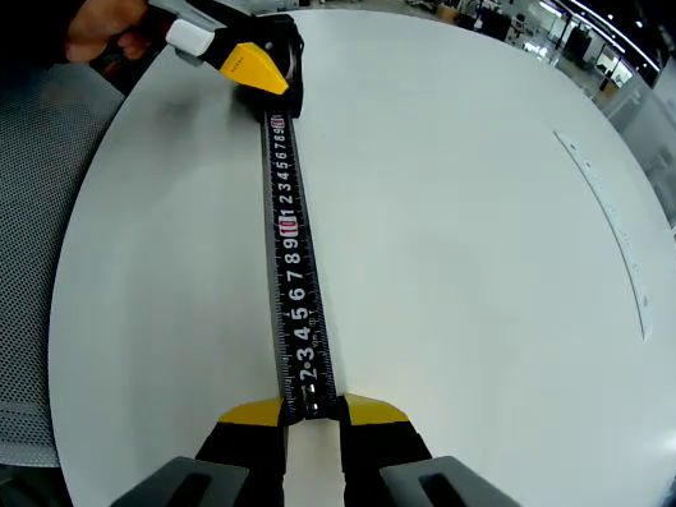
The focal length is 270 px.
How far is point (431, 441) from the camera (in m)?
0.113
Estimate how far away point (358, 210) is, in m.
0.167
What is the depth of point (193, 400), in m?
0.127
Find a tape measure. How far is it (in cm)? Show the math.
Position in the image: (299, 326)
Opposite edges: (270, 269), (314, 262)
Size in pixels = sqrt((314 - 270)**2 + (269 - 262)**2) = 45 px
True size ~ 2.2 cm
Distance from the camera = focal length * true size / size in pixels = 270 * 2.2 / 45 = 13.2 cm
